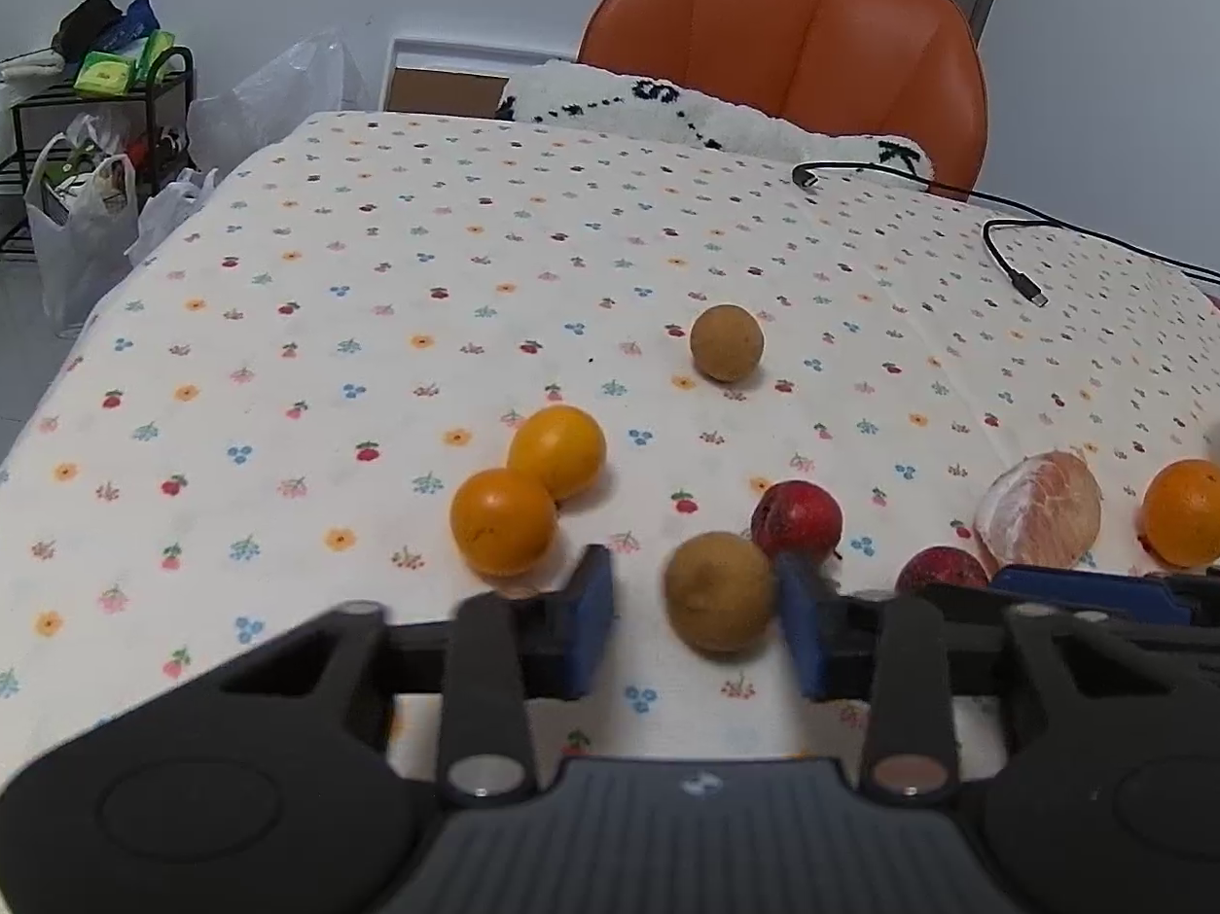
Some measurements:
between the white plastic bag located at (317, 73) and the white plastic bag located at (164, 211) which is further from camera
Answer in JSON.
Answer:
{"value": "white plastic bag located at (317, 73)"}
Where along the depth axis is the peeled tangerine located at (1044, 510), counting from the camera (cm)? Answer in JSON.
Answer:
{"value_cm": 20.5}
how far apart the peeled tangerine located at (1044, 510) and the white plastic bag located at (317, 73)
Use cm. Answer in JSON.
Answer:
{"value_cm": 146.2}
